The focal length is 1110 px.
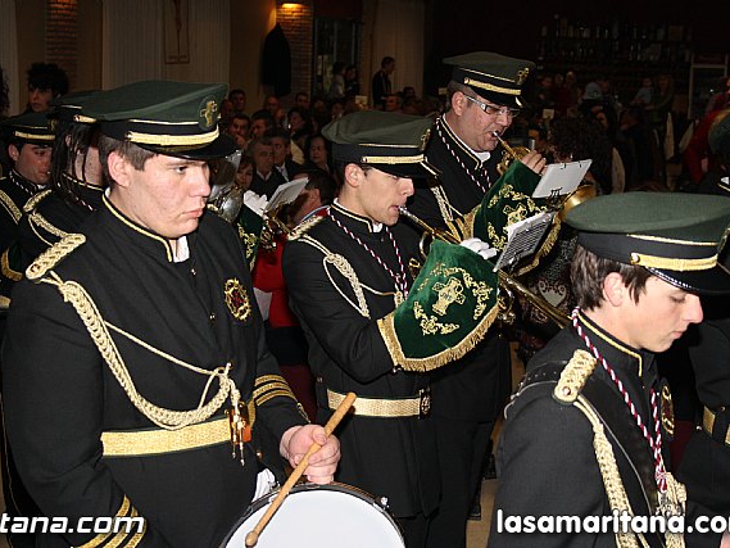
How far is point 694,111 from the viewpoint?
20.2m

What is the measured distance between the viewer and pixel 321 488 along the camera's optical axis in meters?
2.44

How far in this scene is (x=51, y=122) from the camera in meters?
4.25

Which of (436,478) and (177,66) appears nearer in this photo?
(436,478)

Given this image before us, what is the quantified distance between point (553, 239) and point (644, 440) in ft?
7.41

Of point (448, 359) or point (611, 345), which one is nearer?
point (611, 345)

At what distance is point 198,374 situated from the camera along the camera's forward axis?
2.57 meters

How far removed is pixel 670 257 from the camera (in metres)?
2.20

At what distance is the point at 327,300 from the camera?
11.5ft

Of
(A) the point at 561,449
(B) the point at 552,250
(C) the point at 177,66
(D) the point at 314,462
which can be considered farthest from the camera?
(C) the point at 177,66

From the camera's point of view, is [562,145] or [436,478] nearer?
[436,478]

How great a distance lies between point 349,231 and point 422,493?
900 mm

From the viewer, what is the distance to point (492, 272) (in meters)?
3.28

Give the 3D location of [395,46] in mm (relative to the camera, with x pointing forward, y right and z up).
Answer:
(20986, 582, 4293)

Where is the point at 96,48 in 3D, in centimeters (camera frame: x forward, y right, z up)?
(1316, -318, 268)

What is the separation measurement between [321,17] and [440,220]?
1459 centimetres

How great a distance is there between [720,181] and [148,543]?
2331 millimetres

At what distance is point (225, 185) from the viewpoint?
4.12 meters

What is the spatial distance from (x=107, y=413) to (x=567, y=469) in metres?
1.03

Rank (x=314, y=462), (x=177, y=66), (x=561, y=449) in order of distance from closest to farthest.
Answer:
(x=561, y=449) → (x=314, y=462) → (x=177, y=66)

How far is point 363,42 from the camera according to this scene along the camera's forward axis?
19828 mm

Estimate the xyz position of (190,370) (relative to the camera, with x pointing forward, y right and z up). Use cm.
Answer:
(256, -40, -22)

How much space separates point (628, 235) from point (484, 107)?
2.46 meters
